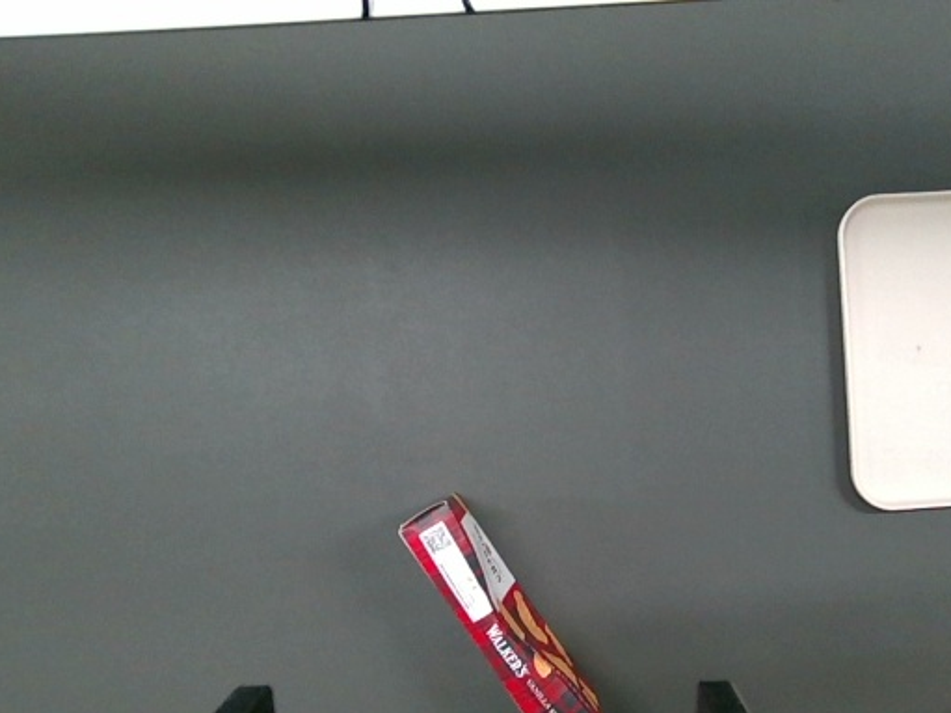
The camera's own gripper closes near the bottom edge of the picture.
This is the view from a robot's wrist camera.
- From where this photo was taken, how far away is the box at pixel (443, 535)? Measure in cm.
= 50.8
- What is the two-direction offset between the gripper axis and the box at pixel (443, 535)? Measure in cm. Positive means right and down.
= (-4.9, 6.0)
